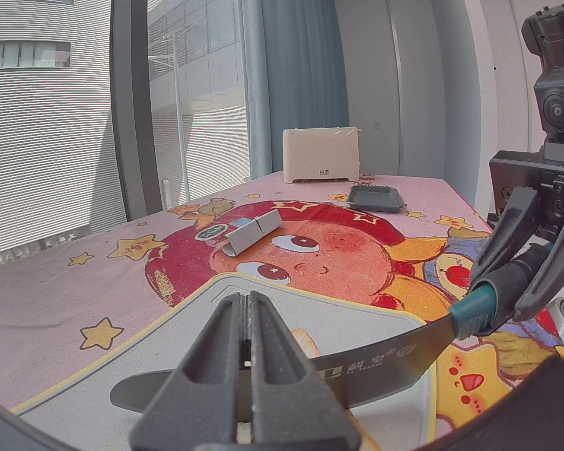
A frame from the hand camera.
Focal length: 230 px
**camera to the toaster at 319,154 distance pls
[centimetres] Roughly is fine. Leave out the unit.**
63

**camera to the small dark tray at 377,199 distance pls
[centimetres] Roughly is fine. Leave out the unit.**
47

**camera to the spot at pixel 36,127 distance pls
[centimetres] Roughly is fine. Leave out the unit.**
37

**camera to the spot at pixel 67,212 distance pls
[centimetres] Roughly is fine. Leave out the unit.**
53

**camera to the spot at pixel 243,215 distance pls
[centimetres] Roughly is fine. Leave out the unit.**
41

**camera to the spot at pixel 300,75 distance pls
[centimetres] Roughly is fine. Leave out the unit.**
123

